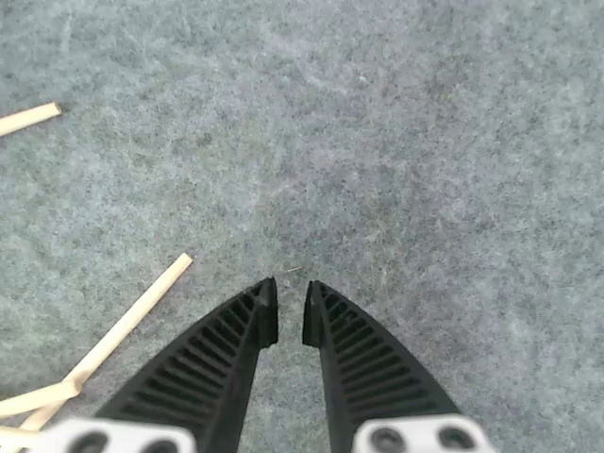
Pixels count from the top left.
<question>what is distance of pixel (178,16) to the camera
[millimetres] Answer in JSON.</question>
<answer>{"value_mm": 161}</answer>
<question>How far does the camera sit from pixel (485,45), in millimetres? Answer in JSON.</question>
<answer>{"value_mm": 158}</answer>
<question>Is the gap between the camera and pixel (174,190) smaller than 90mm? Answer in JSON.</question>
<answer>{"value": false}</answer>
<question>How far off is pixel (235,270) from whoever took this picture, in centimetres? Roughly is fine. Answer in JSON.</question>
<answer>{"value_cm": 15}</answer>
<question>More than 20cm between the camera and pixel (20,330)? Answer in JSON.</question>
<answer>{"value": false}</answer>
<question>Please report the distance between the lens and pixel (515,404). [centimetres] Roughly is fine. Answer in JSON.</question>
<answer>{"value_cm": 14}</answer>
